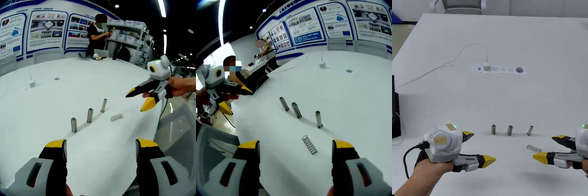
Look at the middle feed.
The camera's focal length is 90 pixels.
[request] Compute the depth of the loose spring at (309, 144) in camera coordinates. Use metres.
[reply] 0.176 metres
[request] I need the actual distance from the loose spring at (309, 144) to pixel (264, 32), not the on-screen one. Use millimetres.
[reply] 4532 millimetres
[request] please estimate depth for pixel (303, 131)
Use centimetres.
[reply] 22.1 centimetres
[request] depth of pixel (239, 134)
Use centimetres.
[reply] 28.3 centimetres
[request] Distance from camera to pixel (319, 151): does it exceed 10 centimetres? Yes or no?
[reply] yes
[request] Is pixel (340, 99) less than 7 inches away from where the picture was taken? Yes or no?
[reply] no
